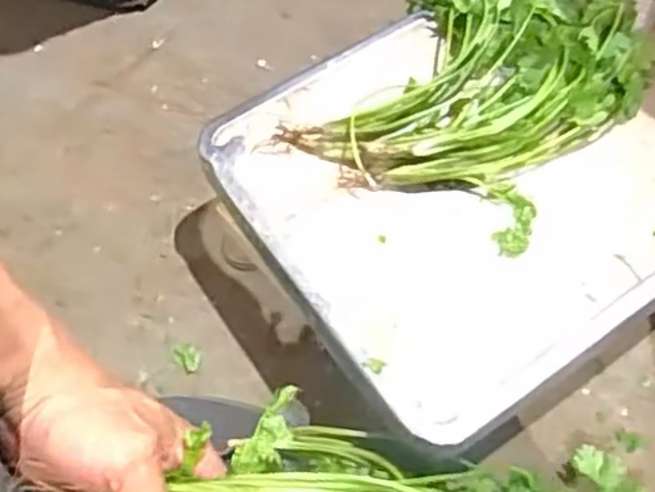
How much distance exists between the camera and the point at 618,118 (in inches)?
22.14

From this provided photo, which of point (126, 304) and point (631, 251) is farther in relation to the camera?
point (126, 304)

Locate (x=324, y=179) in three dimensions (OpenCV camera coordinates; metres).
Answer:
(-0.002, -0.048, 0.560)

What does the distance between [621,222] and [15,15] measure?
622 mm

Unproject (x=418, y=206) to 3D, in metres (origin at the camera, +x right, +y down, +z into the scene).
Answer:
(0.063, -0.027, 0.543)

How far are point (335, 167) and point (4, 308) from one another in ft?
0.848

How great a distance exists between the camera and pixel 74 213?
2.236ft

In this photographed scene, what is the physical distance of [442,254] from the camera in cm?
52.1

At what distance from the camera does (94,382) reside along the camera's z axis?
0.385m

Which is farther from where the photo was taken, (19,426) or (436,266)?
(436,266)

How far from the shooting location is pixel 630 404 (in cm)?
55.5

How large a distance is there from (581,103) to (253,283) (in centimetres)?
28.3

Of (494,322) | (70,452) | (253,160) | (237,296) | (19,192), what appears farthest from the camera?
(19,192)

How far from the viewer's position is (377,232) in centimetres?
53.4

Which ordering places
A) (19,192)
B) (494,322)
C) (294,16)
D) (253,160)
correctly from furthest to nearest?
(294,16)
(19,192)
(253,160)
(494,322)

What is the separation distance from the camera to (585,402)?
22.15 inches

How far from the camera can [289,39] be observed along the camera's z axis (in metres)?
0.772

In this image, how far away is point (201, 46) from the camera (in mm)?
767

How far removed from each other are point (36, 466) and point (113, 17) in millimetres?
517

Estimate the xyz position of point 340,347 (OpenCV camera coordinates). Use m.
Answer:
(0.008, 0.063, 0.497)

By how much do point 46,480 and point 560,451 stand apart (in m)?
0.339

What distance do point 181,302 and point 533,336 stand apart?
0.284 meters
